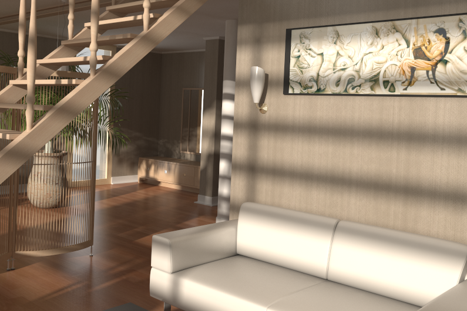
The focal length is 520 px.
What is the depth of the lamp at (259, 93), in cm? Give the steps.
Opposite edges: (260, 67), (260, 112)
True size ≈ 34.7 cm
Size in pixels = 112 - 67 = 45 px
Depth = focal length · true size / size in pixels = 520 · 34.7 / 45 = 401.0 cm
